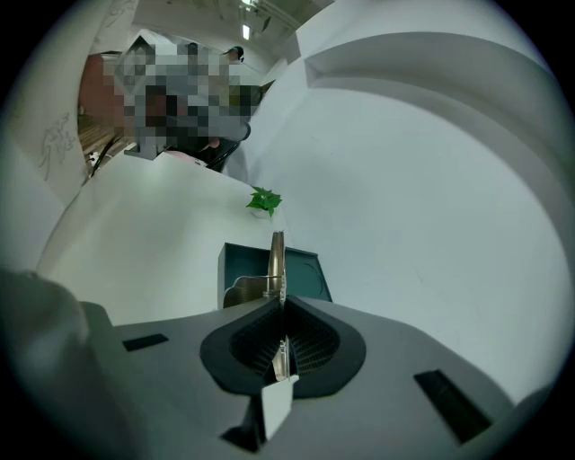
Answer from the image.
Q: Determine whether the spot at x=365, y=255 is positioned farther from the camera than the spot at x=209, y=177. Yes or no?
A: No
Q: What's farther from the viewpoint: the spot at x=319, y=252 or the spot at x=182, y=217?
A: The spot at x=319, y=252
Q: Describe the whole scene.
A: A gripper with dark jaws is seen from above through a wide fisheye lens, over a white surface beside a white wall. A dark green box and a shiny metallic object are in front of the jaws, with some bright green leaves further away. The upper left of the view is partly pixelated, and a ceiling with lights is visible beyond it.
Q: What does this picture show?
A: It shows a fisheye view of a gripper over a white surface, with a shiny metallic object, a dark green box and some green leaves ahead of it.
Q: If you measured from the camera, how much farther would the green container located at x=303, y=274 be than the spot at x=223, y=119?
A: About 7.5 inches
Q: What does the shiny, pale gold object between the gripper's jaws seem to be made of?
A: It seems to be made of metal.
